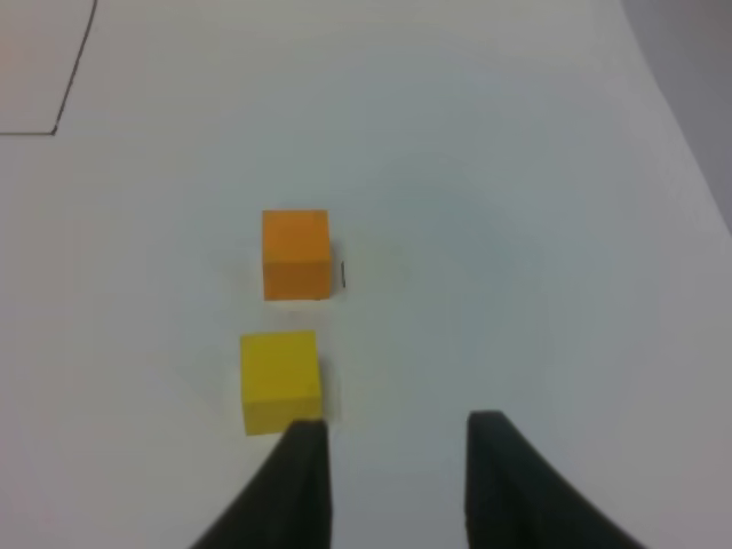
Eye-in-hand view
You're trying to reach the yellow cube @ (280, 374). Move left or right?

Left.

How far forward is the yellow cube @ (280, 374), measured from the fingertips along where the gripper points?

~0.206 meters.

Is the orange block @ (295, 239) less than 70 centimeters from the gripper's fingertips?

Yes.

